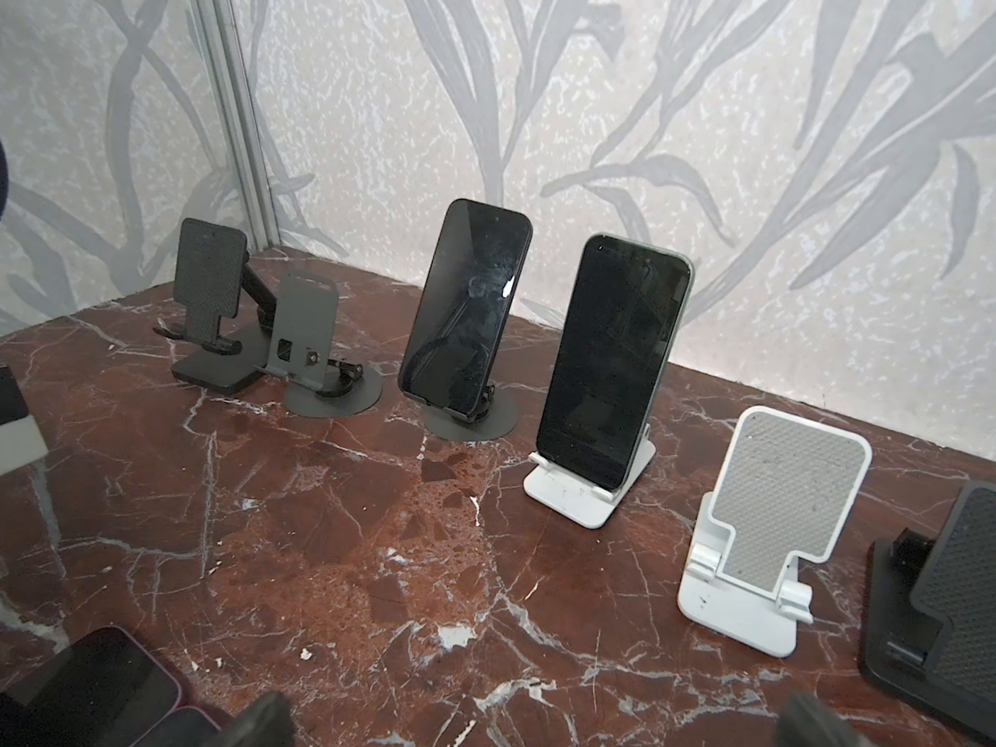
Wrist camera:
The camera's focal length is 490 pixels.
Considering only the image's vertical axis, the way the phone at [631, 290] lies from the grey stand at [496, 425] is up.
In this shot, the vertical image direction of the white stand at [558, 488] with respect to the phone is down.
